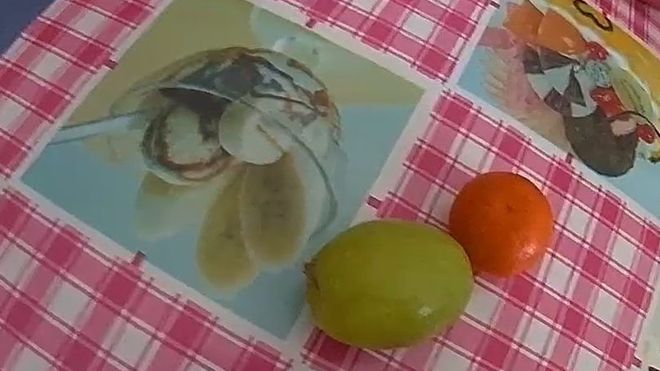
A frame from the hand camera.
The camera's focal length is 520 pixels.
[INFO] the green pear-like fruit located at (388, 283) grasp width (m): 0.049
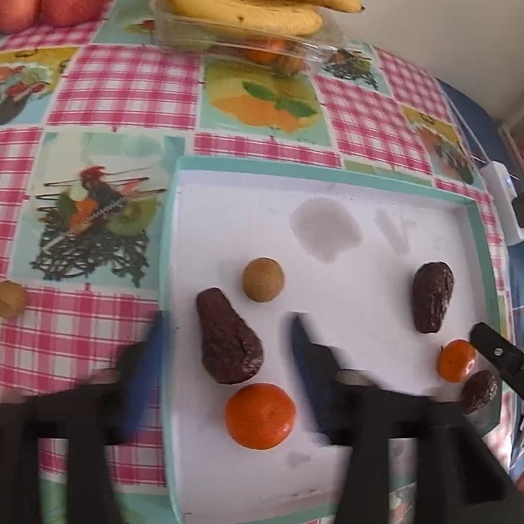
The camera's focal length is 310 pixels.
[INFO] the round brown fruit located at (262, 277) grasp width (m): 0.025
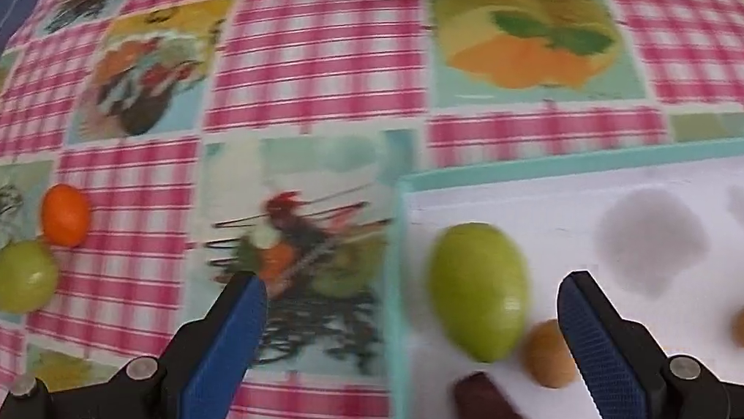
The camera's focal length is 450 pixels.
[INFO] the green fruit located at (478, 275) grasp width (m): 0.036
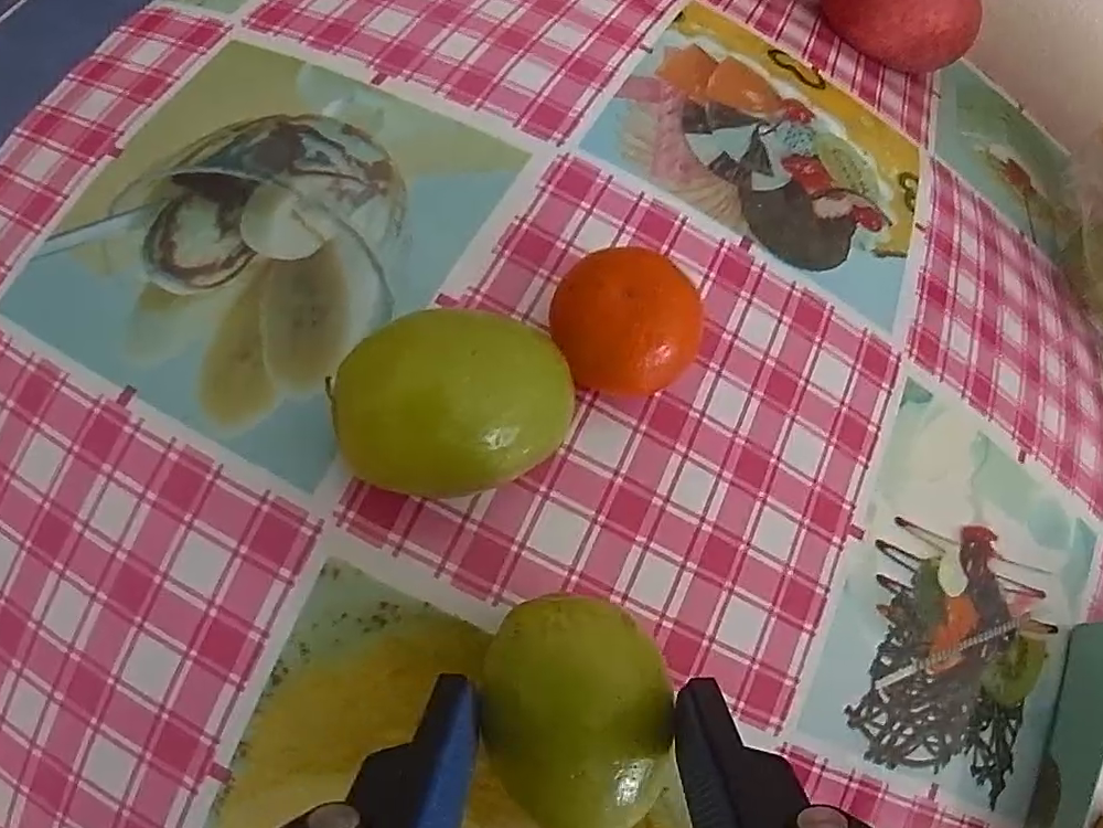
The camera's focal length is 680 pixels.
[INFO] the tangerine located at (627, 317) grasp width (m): 0.035
